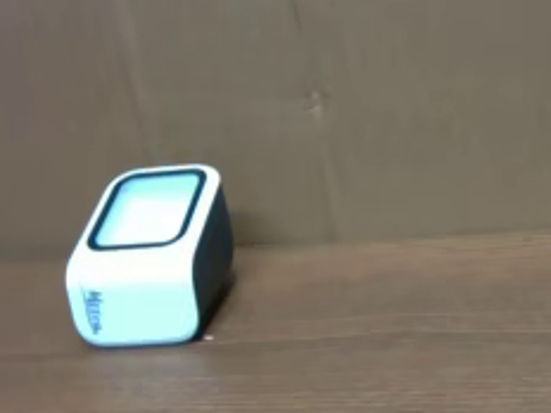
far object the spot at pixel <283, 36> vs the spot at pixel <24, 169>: spot at pixel <24, 169>
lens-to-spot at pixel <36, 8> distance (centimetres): 66.9
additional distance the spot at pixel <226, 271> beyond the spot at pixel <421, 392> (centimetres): 17.2
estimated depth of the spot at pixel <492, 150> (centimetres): 59.4
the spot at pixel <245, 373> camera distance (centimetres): 49.1
